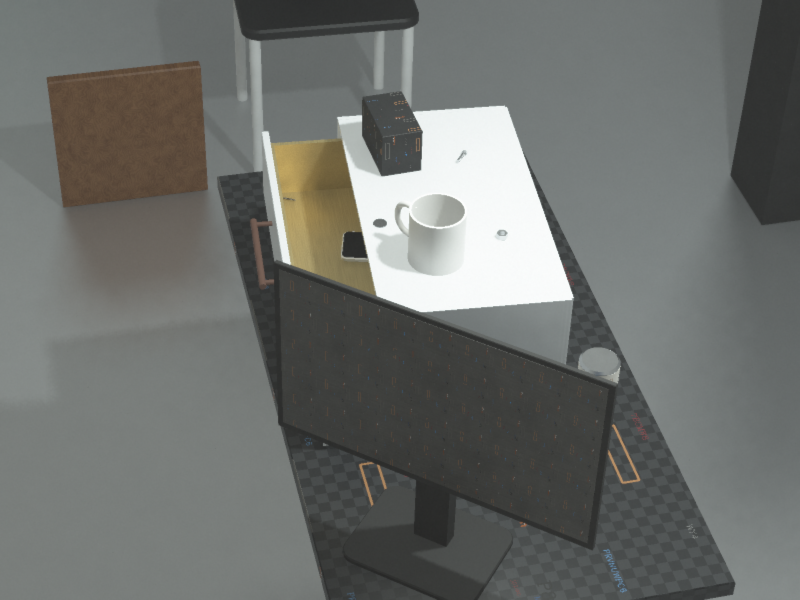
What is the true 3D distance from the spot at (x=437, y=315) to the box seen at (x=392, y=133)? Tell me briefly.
The distance is about 0.36 metres.
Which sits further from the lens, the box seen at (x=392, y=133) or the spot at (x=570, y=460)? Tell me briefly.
I think the box seen at (x=392, y=133).
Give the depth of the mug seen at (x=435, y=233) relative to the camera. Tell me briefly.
Its depth is about 2.62 metres.
